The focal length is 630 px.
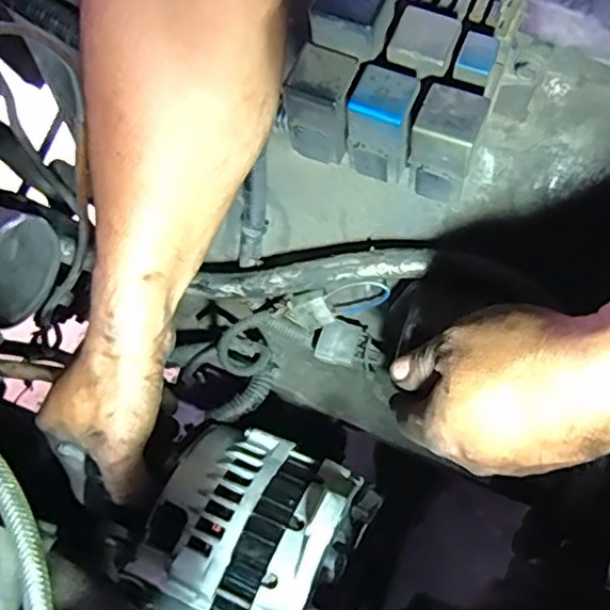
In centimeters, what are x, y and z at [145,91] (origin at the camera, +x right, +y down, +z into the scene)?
(-8.1, -11.0, 32.8)

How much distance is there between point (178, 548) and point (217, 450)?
0.068m

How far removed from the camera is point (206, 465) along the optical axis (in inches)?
18.28

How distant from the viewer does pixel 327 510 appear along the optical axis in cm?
41.5

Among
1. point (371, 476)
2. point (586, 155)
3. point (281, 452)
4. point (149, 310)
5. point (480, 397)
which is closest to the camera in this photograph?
point (480, 397)

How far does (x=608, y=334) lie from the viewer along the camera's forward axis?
25.5cm

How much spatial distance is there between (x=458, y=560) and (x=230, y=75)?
0.978m

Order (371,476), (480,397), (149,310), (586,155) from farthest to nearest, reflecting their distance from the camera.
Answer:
1. (371,476)
2. (149,310)
3. (586,155)
4. (480,397)

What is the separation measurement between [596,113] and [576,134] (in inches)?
0.64

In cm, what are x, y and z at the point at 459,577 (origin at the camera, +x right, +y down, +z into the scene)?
(25.7, 44.9, 106.3)

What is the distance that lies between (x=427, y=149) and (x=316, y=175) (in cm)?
15.7

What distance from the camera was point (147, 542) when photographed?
1.486ft

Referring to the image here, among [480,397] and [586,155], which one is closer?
[480,397]

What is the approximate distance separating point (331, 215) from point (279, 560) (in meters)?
0.227

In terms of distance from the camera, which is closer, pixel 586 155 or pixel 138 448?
pixel 586 155

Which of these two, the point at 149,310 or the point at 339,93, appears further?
the point at 149,310

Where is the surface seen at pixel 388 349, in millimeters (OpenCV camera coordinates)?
(62, 32, 466)

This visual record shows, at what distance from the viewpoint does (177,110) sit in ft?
1.105

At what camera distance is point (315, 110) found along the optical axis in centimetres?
27.8

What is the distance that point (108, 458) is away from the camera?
0.427 metres

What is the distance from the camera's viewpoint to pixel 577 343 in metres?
0.262

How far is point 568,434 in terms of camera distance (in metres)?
0.272

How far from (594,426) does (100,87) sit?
0.290m
